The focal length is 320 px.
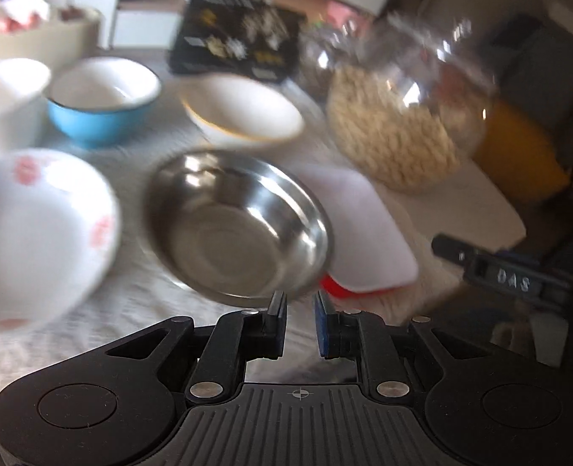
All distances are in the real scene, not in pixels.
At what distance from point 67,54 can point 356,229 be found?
0.484m

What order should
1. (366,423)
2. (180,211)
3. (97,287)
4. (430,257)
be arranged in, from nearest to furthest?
(366,423) → (97,287) → (180,211) → (430,257)

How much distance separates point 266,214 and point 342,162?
19.6 cm

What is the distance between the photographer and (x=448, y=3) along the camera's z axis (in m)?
1.804

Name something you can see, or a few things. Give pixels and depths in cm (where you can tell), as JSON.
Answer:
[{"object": "steel bowl", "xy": [237, 228], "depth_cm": 32.8}, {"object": "cream bowl", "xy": [241, 113], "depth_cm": 42.5}, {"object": "blue bowl", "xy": [104, 104]}, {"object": "flowered plate", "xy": [31, 233], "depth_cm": 22.8}]

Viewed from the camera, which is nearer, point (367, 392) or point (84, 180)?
point (367, 392)

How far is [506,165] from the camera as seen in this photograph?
42.71 inches

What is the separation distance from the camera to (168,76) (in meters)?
0.471

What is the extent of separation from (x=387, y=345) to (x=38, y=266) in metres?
0.284

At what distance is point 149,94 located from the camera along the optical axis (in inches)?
12.62

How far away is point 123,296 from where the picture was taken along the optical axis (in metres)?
0.235

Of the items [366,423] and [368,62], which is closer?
[366,423]

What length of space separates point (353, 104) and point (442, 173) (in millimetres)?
173

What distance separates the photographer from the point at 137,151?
13.34 inches

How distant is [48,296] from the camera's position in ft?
0.684

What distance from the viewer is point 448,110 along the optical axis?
0.393m

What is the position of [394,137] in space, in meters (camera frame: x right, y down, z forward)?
(0.147, -0.130, 0.403)

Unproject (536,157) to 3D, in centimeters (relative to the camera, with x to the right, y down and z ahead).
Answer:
(103.1, -30.2, 98.2)
